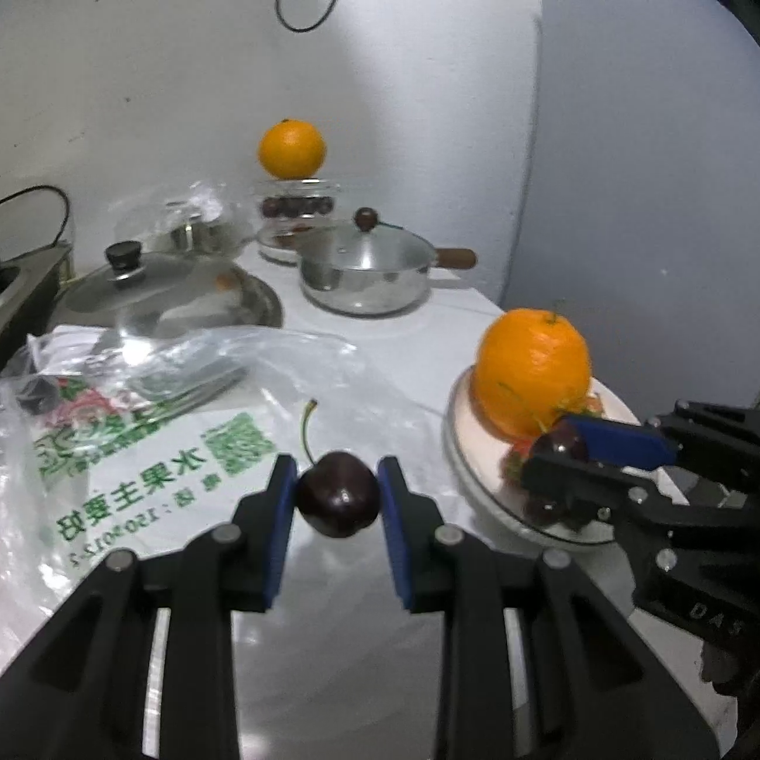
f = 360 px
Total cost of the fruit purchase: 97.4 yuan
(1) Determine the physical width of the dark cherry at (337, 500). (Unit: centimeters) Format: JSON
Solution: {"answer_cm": 2.6}
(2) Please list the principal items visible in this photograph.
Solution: Cherries, oranges, plastic bag, pot, lids, plate, grippers
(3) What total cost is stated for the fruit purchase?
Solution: The stated total cost of the fruit purchase is 97.4 yuan.
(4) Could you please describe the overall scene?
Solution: A black gripper with blue pads holds a dark cherry by its sides above a white table, while a second gripper reaches over a plate of fruit on the right. A clear plastic bag with green printing lies on the left. Behind it are a domed metal lid, a lidded pot with a wooden handle, and an orange resting on a clear container.
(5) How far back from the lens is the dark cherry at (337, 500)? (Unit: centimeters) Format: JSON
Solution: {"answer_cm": 10.3}
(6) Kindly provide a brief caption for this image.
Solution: Gripper holding a dark cherry above a table
